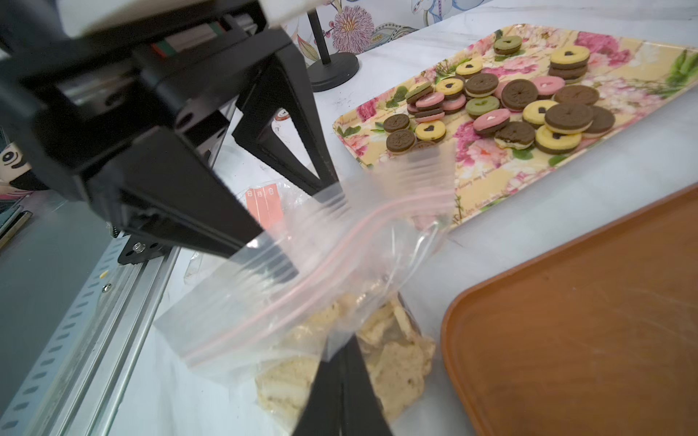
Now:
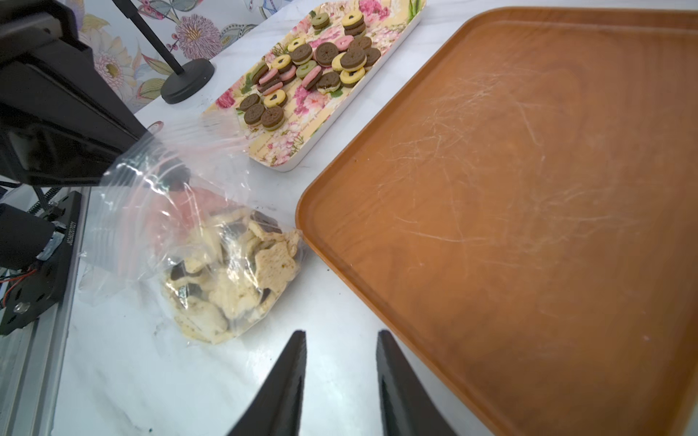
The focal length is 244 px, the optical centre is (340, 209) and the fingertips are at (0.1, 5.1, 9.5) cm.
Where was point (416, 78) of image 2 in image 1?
[693, 191]
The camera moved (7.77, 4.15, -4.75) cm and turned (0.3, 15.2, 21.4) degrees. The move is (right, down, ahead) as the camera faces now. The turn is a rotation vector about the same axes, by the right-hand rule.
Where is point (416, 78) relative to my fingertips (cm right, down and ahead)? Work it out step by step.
In image 1: (693, 191)
Lens distortion: small
Corrected for the turn = (693, 191) rotated by (-0.3, -15.2, -21.4) degrees = (526, 111)
Shift in x = 526 - 416 = 110 px
Pixels from centre = 526 - 340 = 186 px
Depth = (focal length · move right - pixels from centre · move ahead) / shift = (244 · 7.77 - 186 · (-4.75)) / 110 = (1895.88 - (-883.5)) / 110 = 2779.38 / 110 = 25.3 cm
Right of the camera ≈ 7.8 cm
Down from the camera ≈ -12.6 cm
Offset = (right, down, depth) - fingertips = (7.8, -12.6, 25.3) - (0.1, 5.1, 9.5) = (7.7, -17.7, 15.8) cm
Between the fingers? no
